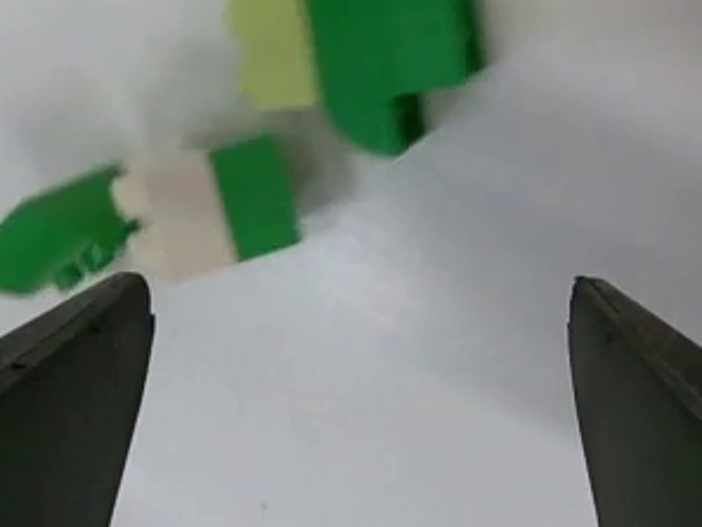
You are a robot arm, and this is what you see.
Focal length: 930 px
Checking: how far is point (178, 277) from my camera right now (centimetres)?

Point (178, 277) sits about 24.7 cm away.

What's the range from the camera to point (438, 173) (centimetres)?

Point (438, 173) sits about 26.3 cm away.

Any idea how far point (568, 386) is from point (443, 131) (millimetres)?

That's roughly 83 mm.

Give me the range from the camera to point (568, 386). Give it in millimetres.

That's 271 mm.

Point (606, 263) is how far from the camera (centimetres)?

It's 25.6 cm away.

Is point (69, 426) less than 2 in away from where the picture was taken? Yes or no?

No.

